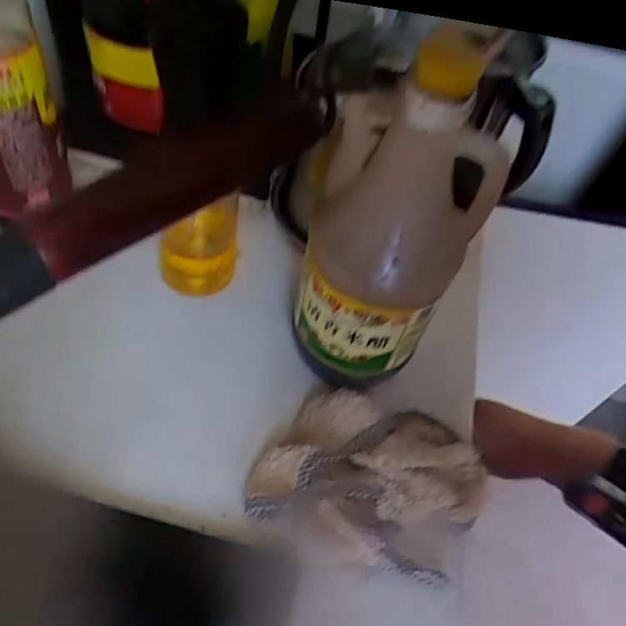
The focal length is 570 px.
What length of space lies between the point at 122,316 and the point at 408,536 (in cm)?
24.9

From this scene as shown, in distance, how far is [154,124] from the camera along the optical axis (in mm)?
461

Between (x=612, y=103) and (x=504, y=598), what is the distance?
833 millimetres

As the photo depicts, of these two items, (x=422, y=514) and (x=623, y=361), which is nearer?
(x=422, y=514)

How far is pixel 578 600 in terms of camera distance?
3.461 feet

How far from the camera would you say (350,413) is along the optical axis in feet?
1.170

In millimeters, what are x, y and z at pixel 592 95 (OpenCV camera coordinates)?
(310, -241, 635)

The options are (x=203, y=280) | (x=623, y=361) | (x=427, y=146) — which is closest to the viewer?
(x=427, y=146)

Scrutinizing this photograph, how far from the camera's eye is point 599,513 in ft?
1.363

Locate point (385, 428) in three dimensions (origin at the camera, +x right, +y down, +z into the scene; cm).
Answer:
(4.5, 7.2, 36.0)

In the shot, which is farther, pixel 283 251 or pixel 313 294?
pixel 283 251

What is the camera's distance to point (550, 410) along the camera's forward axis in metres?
0.914

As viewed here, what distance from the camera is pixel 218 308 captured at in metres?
0.435

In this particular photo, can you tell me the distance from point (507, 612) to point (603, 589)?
0.667ft

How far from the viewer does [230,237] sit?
0.381 metres

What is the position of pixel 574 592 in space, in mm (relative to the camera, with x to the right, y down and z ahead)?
(484, 516, 1058)

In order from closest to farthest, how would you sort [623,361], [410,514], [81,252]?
1. [81,252]
2. [410,514]
3. [623,361]

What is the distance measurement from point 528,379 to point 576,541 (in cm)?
43.5

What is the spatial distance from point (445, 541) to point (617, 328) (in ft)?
1.903

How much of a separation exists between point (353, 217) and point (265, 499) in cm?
16.7

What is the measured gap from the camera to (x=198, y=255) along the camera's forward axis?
39.0cm

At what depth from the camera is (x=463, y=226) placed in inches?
11.19
